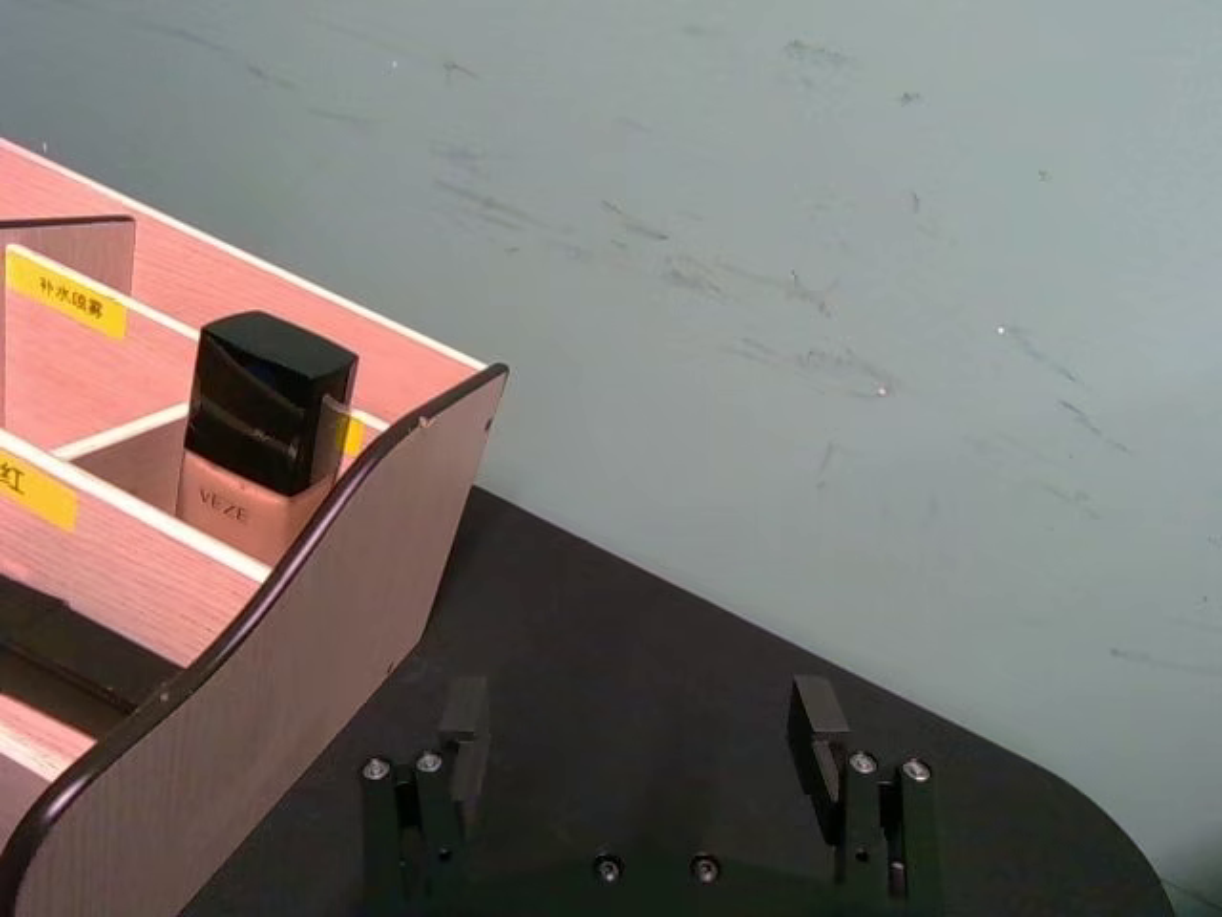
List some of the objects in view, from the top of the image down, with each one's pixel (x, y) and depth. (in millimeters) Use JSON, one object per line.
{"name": "foundation bottle with black cap", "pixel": [270, 396], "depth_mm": 208}
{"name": "pink wooden organizer", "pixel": [132, 820], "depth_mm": 162}

